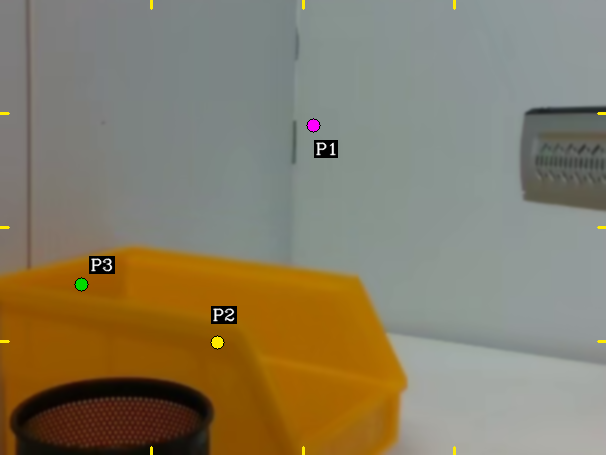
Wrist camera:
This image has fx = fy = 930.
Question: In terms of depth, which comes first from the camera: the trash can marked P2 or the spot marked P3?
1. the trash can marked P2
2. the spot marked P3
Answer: 1

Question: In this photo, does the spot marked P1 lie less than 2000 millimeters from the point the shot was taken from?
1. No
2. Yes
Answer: 2

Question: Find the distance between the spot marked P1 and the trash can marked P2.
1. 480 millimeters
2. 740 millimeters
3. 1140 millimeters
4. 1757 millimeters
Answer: 1

